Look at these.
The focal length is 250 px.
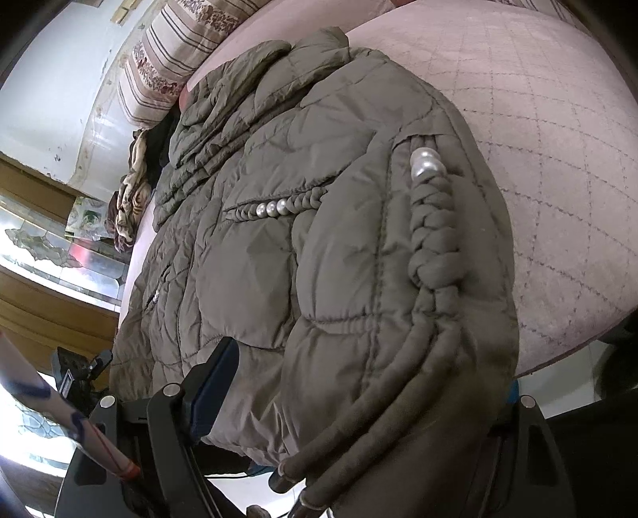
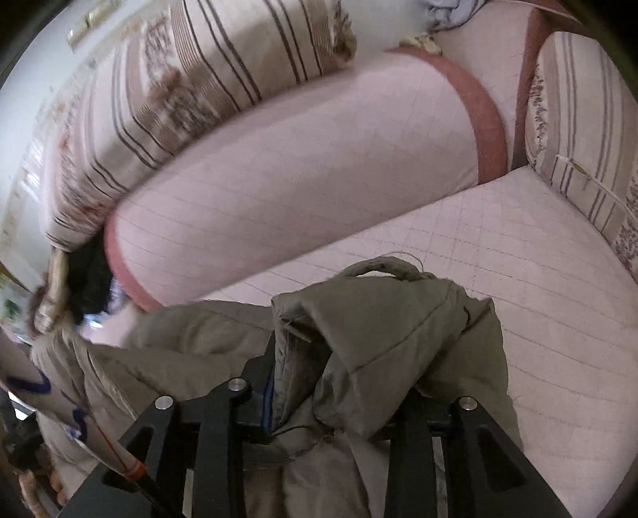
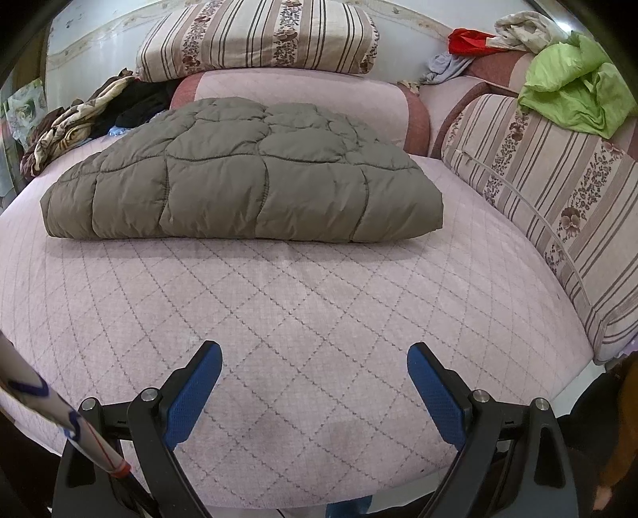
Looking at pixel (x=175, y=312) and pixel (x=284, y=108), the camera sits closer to pixel (x=175, y=312).
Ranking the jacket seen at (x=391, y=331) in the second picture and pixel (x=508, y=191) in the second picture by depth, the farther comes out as pixel (x=508, y=191) in the second picture.
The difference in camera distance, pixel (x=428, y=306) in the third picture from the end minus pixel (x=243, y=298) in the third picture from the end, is -8.8 centimeters.
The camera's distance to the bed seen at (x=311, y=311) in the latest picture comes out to 20.9 centimeters.
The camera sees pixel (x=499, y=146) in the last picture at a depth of 43.9 centimeters.
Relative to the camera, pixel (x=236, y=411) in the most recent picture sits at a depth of 14.0 centimeters.
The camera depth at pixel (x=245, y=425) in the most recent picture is 13.5 centimeters.
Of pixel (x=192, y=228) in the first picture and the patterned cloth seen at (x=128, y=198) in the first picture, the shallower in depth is pixel (x=192, y=228) in the first picture.
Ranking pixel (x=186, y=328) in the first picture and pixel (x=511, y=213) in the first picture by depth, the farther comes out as pixel (x=186, y=328) in the first picture.
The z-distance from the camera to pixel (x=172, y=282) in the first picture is 24.8 centimeters.
